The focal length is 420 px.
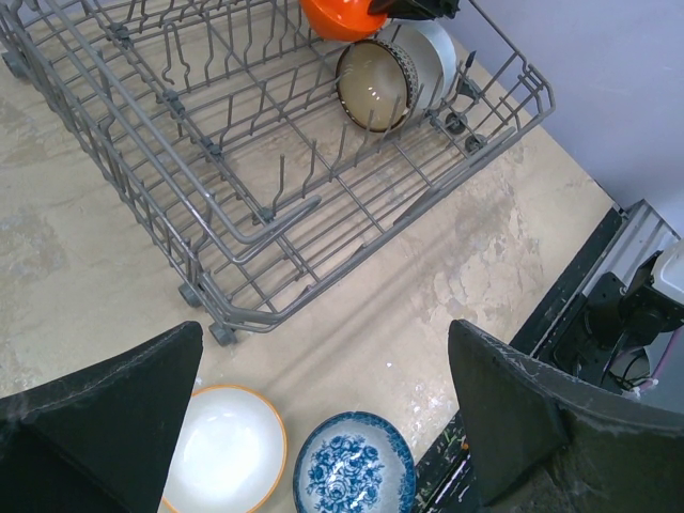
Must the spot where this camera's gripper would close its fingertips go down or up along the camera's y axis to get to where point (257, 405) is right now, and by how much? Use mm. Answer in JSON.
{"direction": "down", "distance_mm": 112}

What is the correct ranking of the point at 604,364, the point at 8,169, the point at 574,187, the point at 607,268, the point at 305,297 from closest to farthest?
the point at 305,297 < the point at 8,169 < the point at 604,364 < the point at 607,268 < the point at 574,187

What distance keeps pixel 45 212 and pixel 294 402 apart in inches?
13.03

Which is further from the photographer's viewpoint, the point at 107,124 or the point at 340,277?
the point at 107,124

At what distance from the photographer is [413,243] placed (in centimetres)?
56.3

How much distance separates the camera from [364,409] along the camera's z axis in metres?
0.462

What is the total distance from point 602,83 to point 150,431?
0.810m

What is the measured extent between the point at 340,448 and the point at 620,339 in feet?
1.331

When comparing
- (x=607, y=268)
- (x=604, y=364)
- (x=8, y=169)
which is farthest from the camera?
(x=607, y=268)

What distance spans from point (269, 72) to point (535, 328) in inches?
20.30

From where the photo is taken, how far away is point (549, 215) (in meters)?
0.665

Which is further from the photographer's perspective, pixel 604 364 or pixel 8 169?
pixel 604 364

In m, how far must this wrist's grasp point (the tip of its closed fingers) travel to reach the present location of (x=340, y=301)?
0.352

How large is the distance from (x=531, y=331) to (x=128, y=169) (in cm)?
52.1

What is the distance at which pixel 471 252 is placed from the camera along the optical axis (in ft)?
1.930

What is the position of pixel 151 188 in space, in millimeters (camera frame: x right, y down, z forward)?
(-220, -80, 464)

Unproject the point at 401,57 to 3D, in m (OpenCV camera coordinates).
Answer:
(0.062, -0.234, 0.476)

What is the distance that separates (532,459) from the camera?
0.083 metres

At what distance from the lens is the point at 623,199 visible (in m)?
0.759

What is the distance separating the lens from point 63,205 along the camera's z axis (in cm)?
44.1

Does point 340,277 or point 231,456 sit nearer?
point 340,277

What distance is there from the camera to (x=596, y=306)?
59.5 cm

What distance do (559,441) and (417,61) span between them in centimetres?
53.2

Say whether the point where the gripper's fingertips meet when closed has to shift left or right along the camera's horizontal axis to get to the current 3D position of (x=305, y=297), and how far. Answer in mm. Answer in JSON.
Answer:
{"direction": "left", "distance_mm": 25}

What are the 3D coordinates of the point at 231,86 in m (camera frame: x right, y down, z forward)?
(-0.154, -0.232, 0.550)

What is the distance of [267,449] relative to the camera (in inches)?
15.37

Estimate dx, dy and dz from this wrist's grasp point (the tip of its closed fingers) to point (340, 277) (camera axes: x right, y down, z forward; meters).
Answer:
(0.002, -0.010, 0.204)
